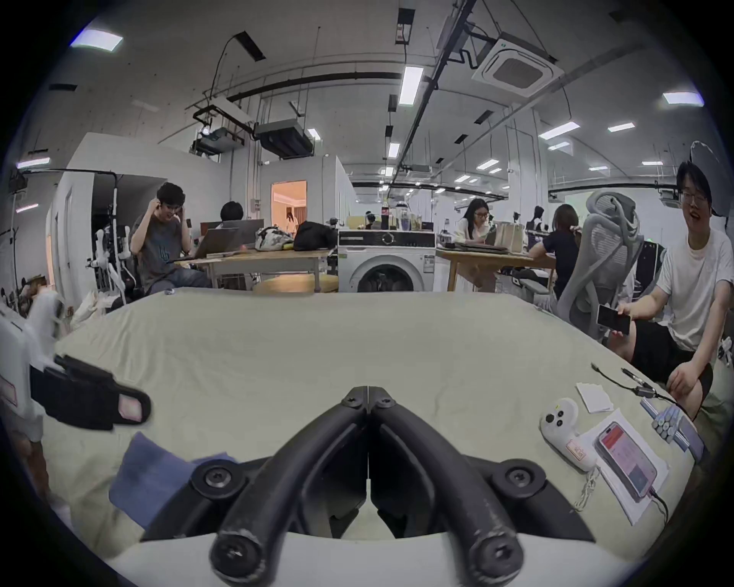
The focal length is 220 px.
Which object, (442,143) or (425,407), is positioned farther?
(442,143)

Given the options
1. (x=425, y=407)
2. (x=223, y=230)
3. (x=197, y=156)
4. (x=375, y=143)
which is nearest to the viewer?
(x=425, y=407)

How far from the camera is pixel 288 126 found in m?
3.771

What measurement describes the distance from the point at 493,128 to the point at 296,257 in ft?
22.666

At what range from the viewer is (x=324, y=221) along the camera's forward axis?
19.226 ft

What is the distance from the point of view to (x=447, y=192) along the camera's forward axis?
723.3cm

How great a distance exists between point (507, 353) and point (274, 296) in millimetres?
894

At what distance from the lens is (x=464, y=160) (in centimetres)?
674.5

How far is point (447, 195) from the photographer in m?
7.239

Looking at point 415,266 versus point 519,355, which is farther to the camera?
point 415,266

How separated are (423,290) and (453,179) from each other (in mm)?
7960

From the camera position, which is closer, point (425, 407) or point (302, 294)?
point (425, 407)

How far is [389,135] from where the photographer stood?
621.5 centimetres

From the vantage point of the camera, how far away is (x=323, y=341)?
20.59 inches

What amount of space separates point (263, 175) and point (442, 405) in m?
6.923

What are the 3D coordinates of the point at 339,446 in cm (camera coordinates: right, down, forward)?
(-0.9, 5.1, 6.1)

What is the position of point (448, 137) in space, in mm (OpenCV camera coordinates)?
(3035, -5851, 6376)

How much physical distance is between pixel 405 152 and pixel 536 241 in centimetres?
634.2

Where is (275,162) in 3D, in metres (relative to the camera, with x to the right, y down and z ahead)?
(-2.649, -3.821, 5.237)

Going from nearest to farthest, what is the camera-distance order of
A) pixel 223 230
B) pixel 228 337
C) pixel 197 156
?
pixel 228 337 → pixel 223 230 → pixel 197 156

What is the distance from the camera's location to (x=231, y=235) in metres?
1.191

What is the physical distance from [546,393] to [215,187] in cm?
668.6

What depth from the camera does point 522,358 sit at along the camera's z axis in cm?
41.6
